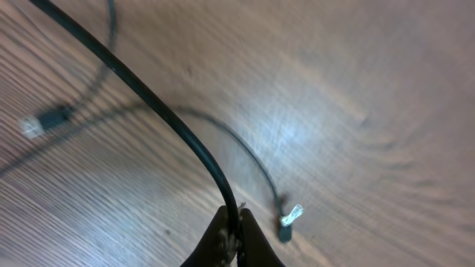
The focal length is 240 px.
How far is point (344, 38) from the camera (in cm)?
20.1
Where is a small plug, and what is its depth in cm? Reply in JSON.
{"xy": [37, 124], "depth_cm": 18.2}
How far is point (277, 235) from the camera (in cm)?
21.9
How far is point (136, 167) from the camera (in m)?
0.196
